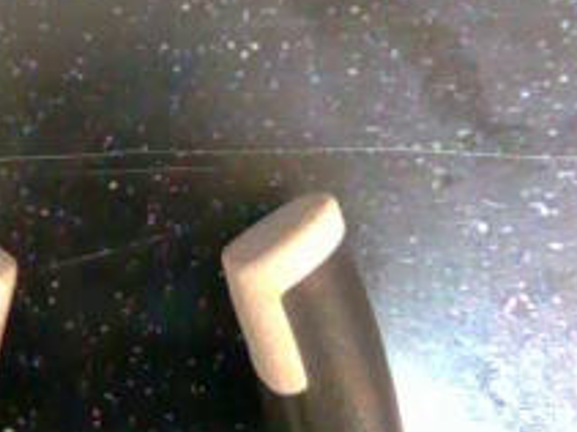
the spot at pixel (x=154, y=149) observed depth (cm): 9.5
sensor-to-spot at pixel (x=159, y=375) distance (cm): 9.8
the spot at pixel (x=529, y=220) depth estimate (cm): 10.8
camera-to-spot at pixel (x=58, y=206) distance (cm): 9.3
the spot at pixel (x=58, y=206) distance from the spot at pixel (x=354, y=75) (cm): 3.5
